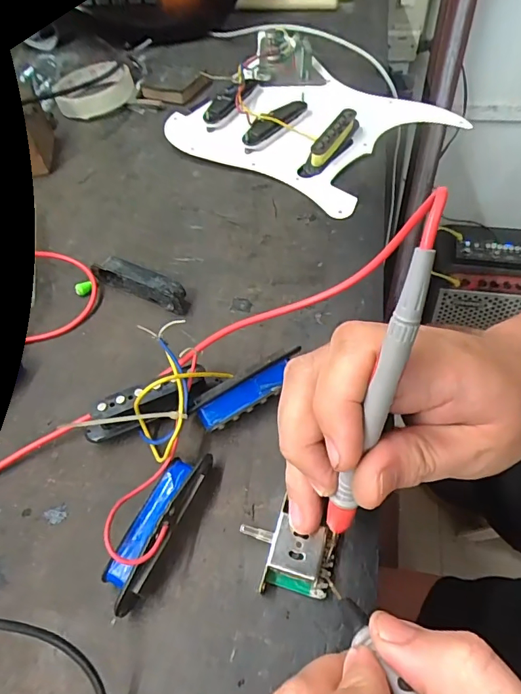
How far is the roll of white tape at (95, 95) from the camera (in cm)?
48.2
